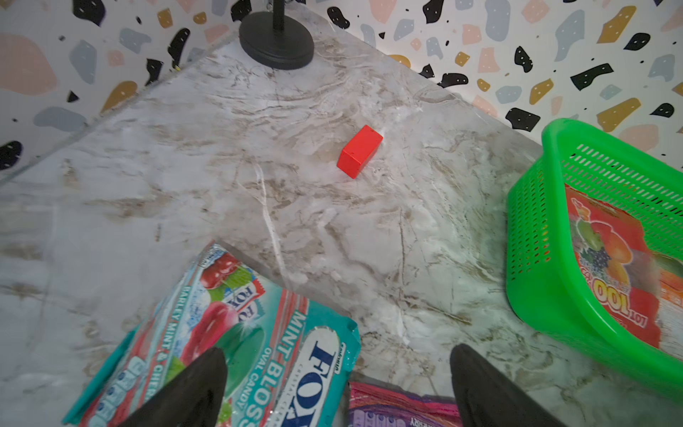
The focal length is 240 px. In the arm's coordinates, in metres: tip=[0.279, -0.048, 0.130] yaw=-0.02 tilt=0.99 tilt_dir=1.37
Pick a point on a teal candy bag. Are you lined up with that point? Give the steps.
Teal candy bag: at (290, 346)
Going straight down, the gripper lands at: (302, 360)
Error right in the picture ≈ -0.010 m
Error up in the picture ≈ 0.009 m
Picture right, in the arm's axes = (cos(yaw), sin(yaw)) = (cos(-0.02), sin(-0.02)) = (1.000, -0.020)
Picture up, in the arm's axes = (-sin(yaw), cos(yaw)) = (0.020, 1.000)
Move = error right × picture right + error up × picture up = -0.010 × (1.000, -0.020) + 0.009 × (0.020, 1.000) = (-0.010, 0.009) m
Target = tip + move = (0.279, -0.048) + (-0.010, 0.009) = (0.269, -0.039) m
Distance to move = √((-0.010)² + 0.009²) = 0.013 m
Lined up (within 0.02 m)? 0.013 < 0.02, so yes
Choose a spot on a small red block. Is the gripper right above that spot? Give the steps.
Small red block: at (359, 150)
Going straight down, the gripper lands at: (302, 360)
Error right in the picture ≈ 0.050 m
Error up in the picture ≈ 0.200 m
Picture right, in the arm's axes = (cos(yaw), sin(yaw)) = (cos(-0.02), sin(-0.02)) = (1.000, -0.020)
Picture up, in the arm's axes = (-sin(yaw), cos(yaw)) = (0.020, 1.000)
Move = error right × picture right + error up × picture up = 0.050 × (1.000, -0.020) + 0.200 × (0.020, 1.000) = (0.054, 0.199) m
Target = tip + move = (0.279, -0.048) + (0.054, 0.199) = (0.333, 0.151) m
Distance to move = √(0.054² + 0.199²) = 0.206 m
Lined up (within 0.02 m)? 0.206 ≥ 0.02, so no
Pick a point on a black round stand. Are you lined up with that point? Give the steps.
Black round stand: at (276, 40)
Going straight down, the gripper lands at: (302, 360)
Error right in the picture ≈ -0.065 m
Error up in the picture ≈ 0.378 m
Picture right, in the arm's axes = (cos(yaw), sin(yaw)) = (cos(-0.02), sin(-0.02)) = (1.000, -0.020)
Picture up, in the arm's axes = (-sin(yaw), cos(yaw)) = (0.020, 1.000)
Move = error right × picture right + error up × picture up = -0.065 × (1.000, -0.020) + 0.378 × (0.020, 1.000) = (-0.057, 0.379) m
Target = tip + move = (0.279, -0.048) + (-0.057, 0.379) = (0.222, 0.331) m
Distance to move = √((-0.057)² + 0.379²) = 0.383 m
Lined up (within 0.02 m)? 0.383 ≥ 0.02, so no
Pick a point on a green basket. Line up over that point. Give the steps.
Green basket: at (587, 159)
Going straight down, the gripper lands at: (302, 360)
Error right in the picture ≈ 0.337 m
Error up in the picture ≈ 0.210 m
Picture right, in the arm's axes = (cos(yaw), sin(yaw)) = (cos(-0.02), sin(-0.02)) = (1.000, -0.020)
Picture up, in the arm's axes = (-sin(yaw), cos(yaw)) = (0.020, 1.000)
Move = error right × picture right + error up × picture up = 0.337 × (1.000, -0.020) + 0.210 × (0.020, 1.000) = (0.341, 0.203) m
Target = tip + move = (0.279, -0.048) + (0.341, 0.203) = (0.620, 0.155) m
Distance to move = √(0.341² + 0.203²) = 0.397 m
Lined up before moving (within 0.02 m)? 0.397 ≥ 0.02, so no
